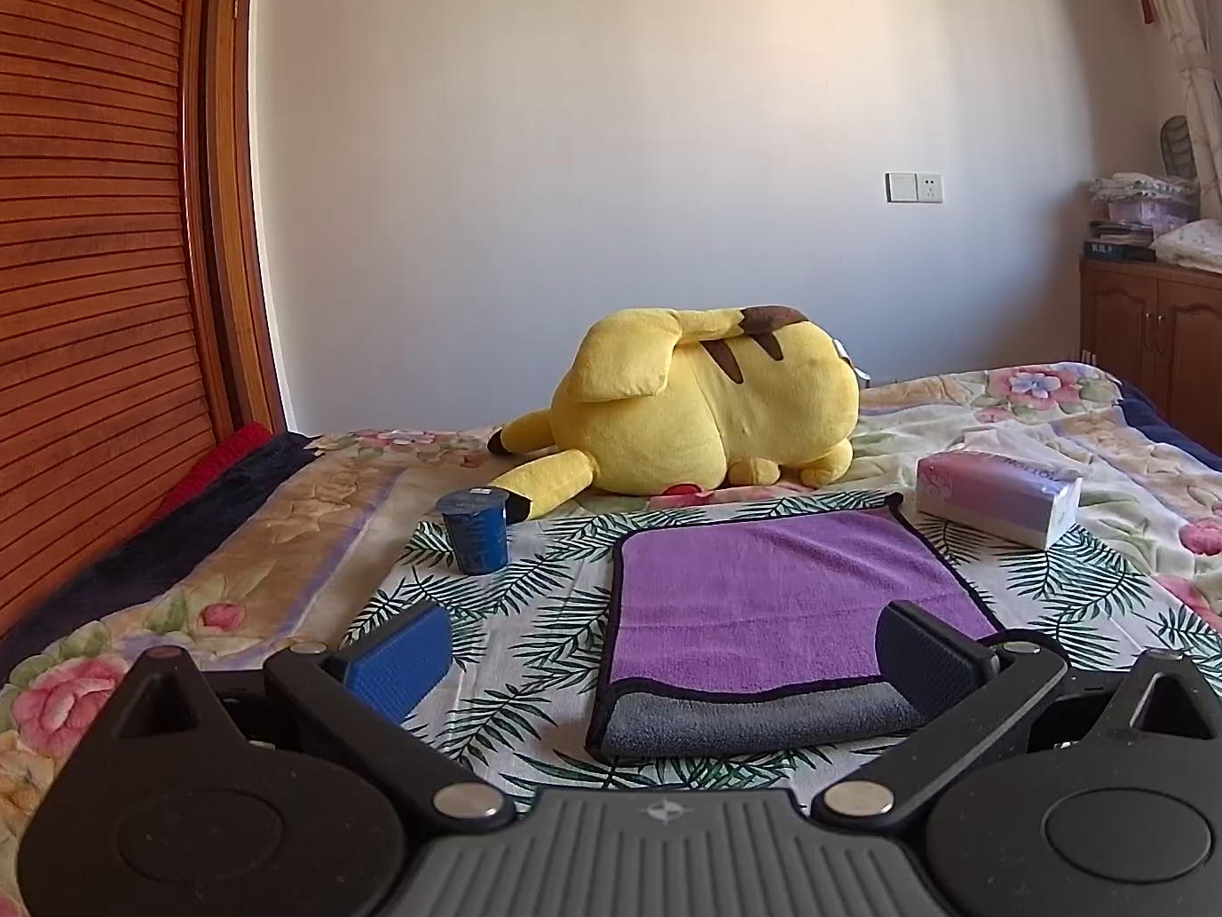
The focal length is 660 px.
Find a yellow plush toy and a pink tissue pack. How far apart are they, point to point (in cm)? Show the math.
Yellow plush toy: pixel (707, 399), depth ~ 77.2 cm
Pink tissue pack: pixel (1000, 496), depth ~ 54.8 cm
Gap across the image ~ 27.6 cm
Depth gap = 77.2 - 54.8 = 22.4 cm
Distance = sqrt(gap across the image**2 + depth gap**2) = sqrt(27.6**2 + 22.4**2) = 35.5 cm
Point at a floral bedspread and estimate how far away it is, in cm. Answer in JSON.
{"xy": [264, 549], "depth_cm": 60.1}
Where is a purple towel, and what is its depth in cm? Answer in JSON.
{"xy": [787, 594], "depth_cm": 49.7}
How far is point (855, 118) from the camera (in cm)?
158.0
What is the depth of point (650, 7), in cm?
147.6
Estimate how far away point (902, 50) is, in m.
1.517
